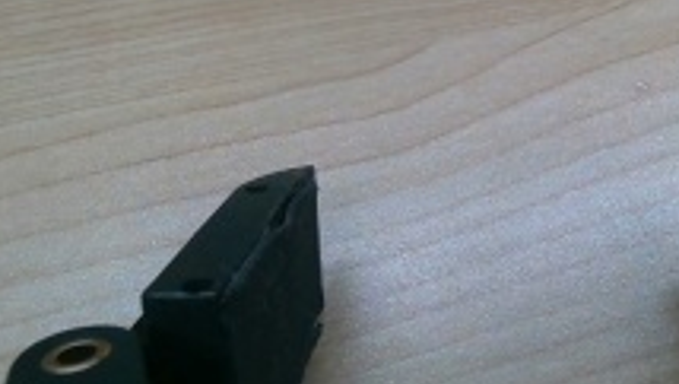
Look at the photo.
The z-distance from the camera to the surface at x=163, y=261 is 11.8 centimeters.
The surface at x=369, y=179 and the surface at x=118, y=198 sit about 4.3 centimeters from each other.
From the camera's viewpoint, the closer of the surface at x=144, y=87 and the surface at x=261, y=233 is the surface at x=261, y=233.
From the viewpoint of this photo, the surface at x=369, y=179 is 12.0 centimeters away.
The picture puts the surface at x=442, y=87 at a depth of 12.7 centimeters.
